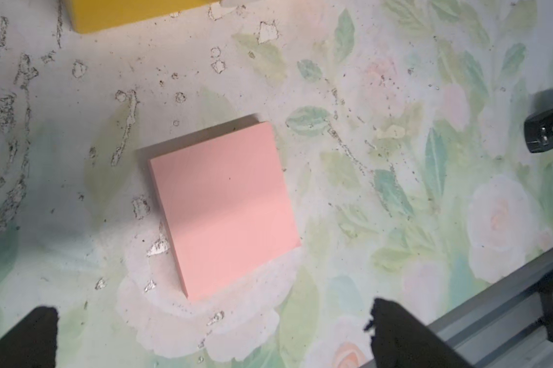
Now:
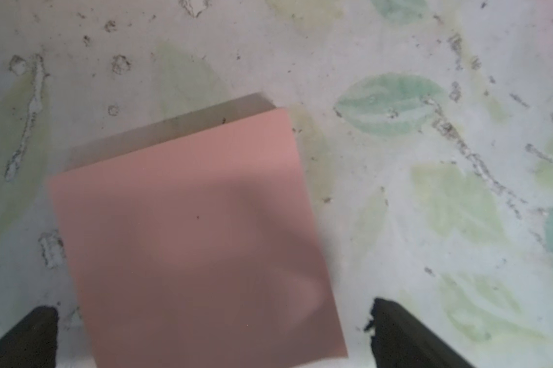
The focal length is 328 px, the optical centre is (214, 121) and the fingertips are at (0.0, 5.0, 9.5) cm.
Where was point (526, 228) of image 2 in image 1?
[367, 180]
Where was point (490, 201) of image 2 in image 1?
[352, 167]
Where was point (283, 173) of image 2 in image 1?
[269, 156]
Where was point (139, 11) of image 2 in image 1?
[190, 69]
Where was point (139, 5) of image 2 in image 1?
[190, 65]
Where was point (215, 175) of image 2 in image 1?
[236, 156]
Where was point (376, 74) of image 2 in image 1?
[303, 106]
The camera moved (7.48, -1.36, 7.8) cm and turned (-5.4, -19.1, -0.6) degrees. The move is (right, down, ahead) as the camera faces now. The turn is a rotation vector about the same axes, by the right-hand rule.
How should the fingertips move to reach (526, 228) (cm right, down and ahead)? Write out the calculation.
Match in image 1: (367, 180)
Lens distortion: small
Without the rotation = (367, 180) rotated by (5.4, 19.1, 0.6) degrees = (527, 162)
Disparity in y = 162 − 228 = -66 px
Pixels from centre = 162 − 121 = 41 px
Depth = (focal length × move down − pixels from centre × move ahead) / disparity = (328 × (-1.36) − 41 × 7.8) / (-66) = (-446.08 − 319.8) / (-66) = -765.88 / (-66) = 11.6 cm
Right of the camera ≈ 11.1 cm
Down from the camera ≈ 3.5 cm
Offset = (right, down, depth) − fingertips = (11.1, 3.5, 11.6) − (0.0, 5.0, 9.5) = (11.1, -1.5, 2.1) cm
Between the fingers? no
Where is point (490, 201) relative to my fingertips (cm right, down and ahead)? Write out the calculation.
Match in image 1: (352, 167)
Lens distortion: small
Without the rotation = (352, 167) rotated by (5.4, 19.1, 0.6) degrees = (505, 145)
Disparity in y = 145 − 201 = -56 px
Pixels from centre = 145 − 121 = 24 px
Depth = (focal length × move down − pixels from centre × move ahead) / disparity = (328 × (-1.36) − 24 × 7.8) / (-56) = (-446.08 − 187.2) / (-56) = -633.28 / (-56) = 11.3 cm
Right of the camera ≈ 9.6 cm
Down from the camera ≈ 2.5 cm
Offset = (right, down, depth) − fingertips = (9.6, 2.5, 11.3) − (0.0, 5.0, 9.5) = (9.6, -2.5, 1.8) cm
Between the fingers? no
